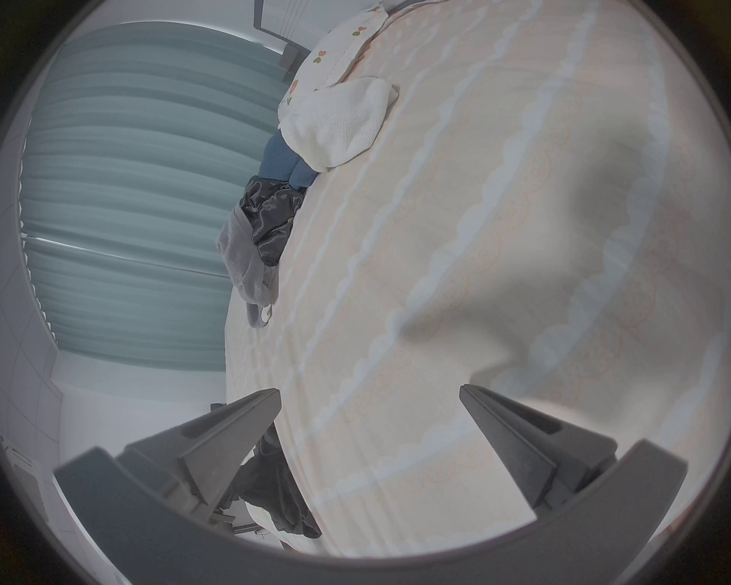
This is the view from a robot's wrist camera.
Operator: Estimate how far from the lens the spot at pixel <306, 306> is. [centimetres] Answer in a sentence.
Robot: The picture puts the spot at pixel <306, 306> at a depth of 25.5 cm.
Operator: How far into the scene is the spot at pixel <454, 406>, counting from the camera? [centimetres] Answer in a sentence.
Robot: The z-distance from the camera to the spot at pixel <454, 406> is 9.9 cm.
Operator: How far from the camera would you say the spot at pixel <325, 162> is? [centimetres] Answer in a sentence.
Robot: The distance from the camera to the spot at pixel <325, 162> is 24.4 cm.
